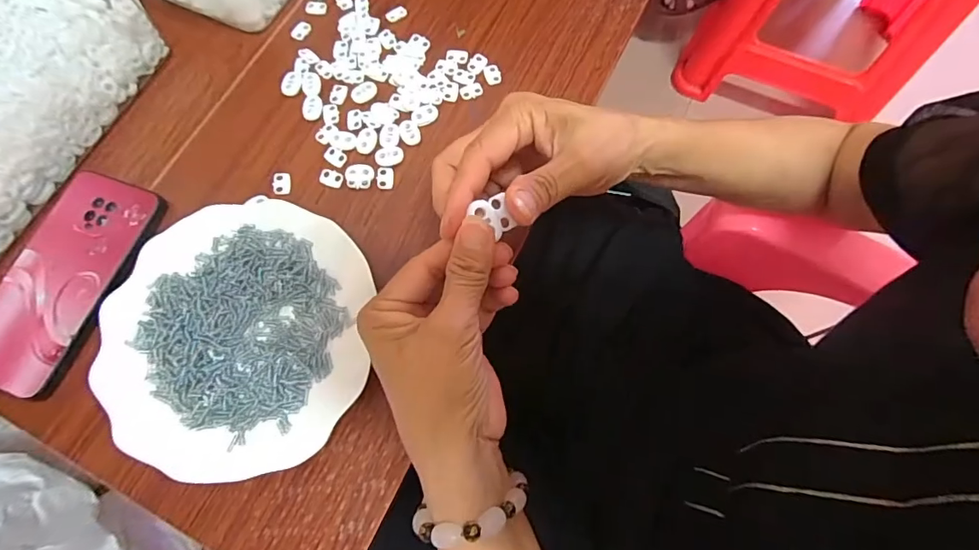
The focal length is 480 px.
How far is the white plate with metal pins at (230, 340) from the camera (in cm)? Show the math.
Edge pixels: (88, 372), (369, 370)
Real size ~ 19.2 cm
Apparent size = sqrt((369 - 88)**2 + (372 - 370)**2) = 281 px
Depth = focal length * real size / apparent size = 480 * 19.2 / 281 = 32.8 cm
